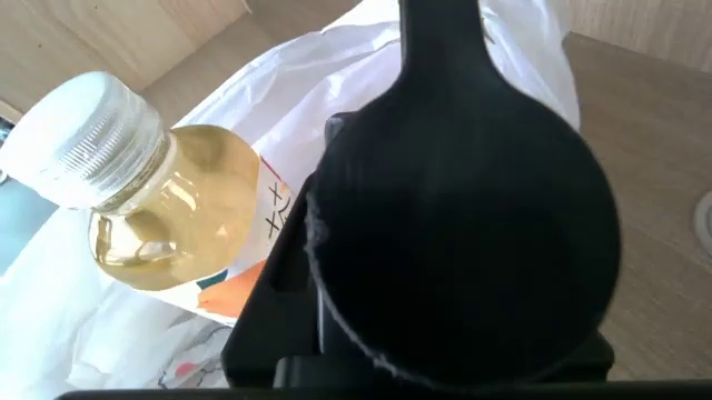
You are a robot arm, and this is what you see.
Camera-to-point at (662, 315) range? (in centimetres) Leave out the unit.

17.7

Now determine: the point at (171, 143) or the point at (90, 43), which is farther from the camera?

point at (90, 43)

Is there a bottle in this image? (Y/N)

Y

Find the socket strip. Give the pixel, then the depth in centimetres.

no socket strip visible

